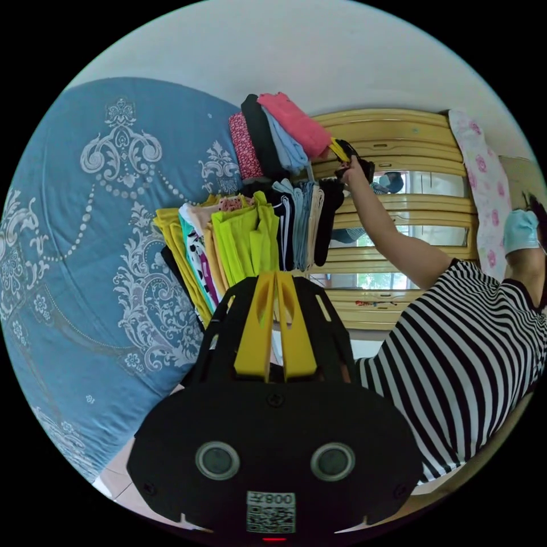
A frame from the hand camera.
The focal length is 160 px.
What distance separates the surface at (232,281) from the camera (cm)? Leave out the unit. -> 33.8
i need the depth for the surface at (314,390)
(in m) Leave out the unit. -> 0.049
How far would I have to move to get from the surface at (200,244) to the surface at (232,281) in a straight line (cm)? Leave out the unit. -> 10.9
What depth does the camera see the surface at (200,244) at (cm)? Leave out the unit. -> 32.5
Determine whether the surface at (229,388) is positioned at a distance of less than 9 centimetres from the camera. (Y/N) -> Y
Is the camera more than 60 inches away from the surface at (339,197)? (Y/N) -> N
